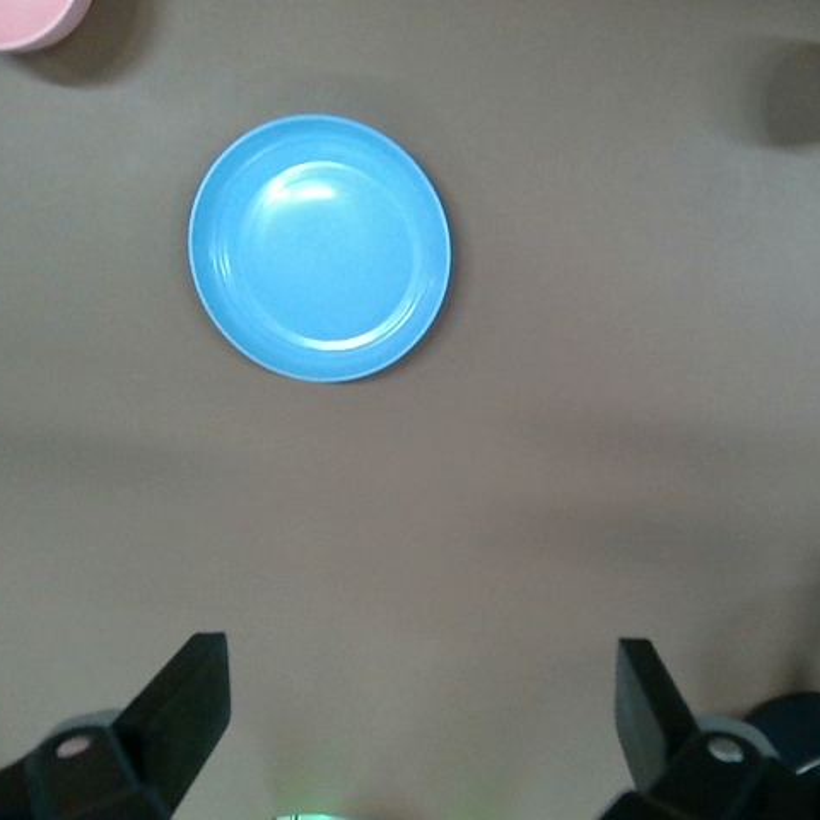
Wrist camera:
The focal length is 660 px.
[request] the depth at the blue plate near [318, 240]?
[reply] The depth is 517 mm.
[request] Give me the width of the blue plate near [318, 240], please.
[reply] Best guess: 201 mm.
